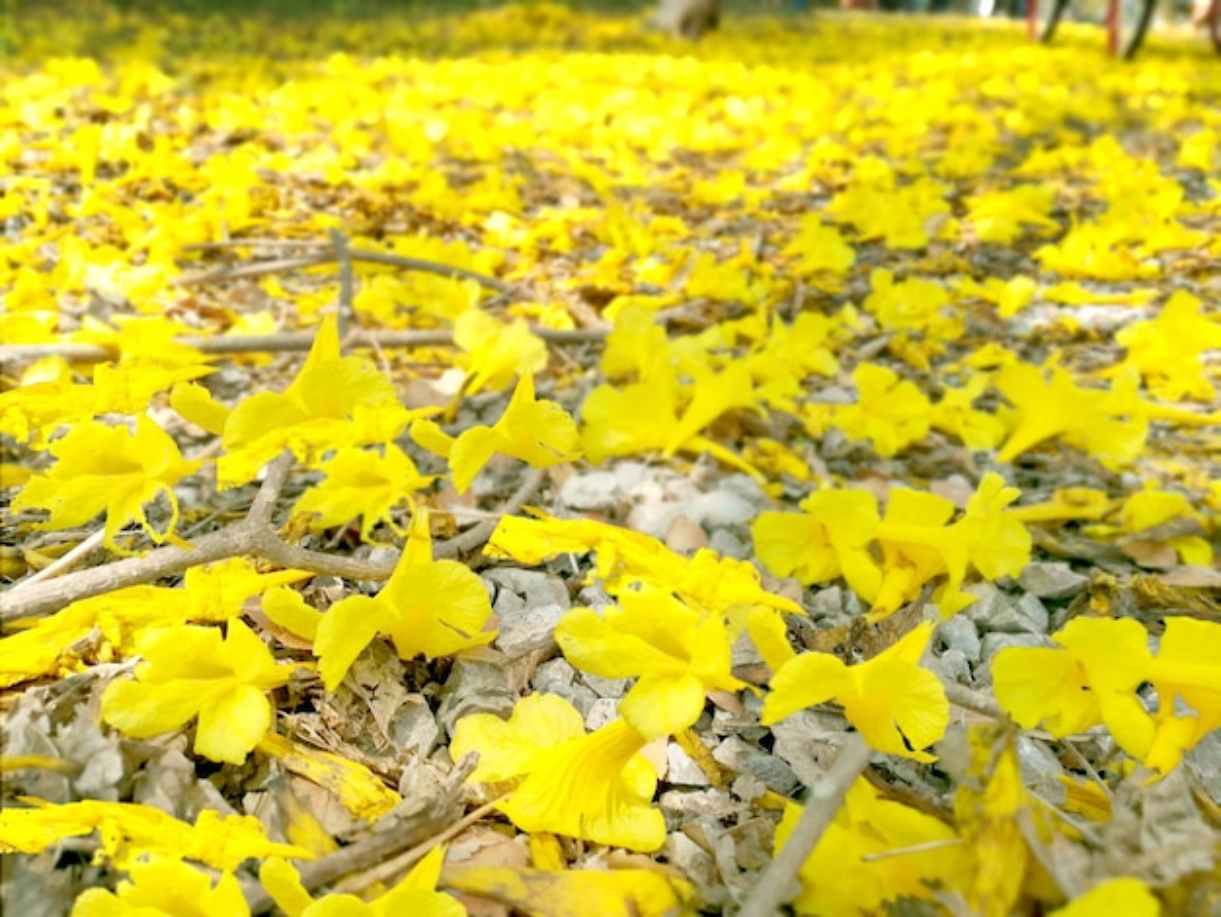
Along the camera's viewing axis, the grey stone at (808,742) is 352 mm out.
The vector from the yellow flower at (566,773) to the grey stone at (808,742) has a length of 77 mm.
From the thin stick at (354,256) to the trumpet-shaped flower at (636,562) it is 335 mm.
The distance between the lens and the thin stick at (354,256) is 646 mm.
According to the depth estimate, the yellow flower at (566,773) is 311 mm from the camera.
